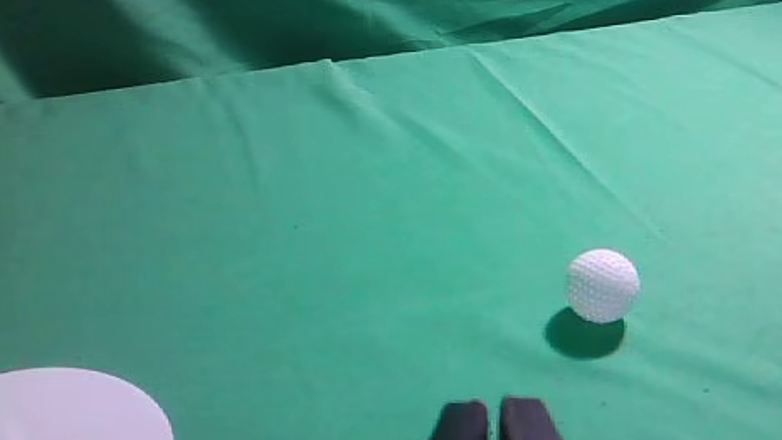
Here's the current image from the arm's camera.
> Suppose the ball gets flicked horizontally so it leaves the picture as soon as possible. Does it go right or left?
right
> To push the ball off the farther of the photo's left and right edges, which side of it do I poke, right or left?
right
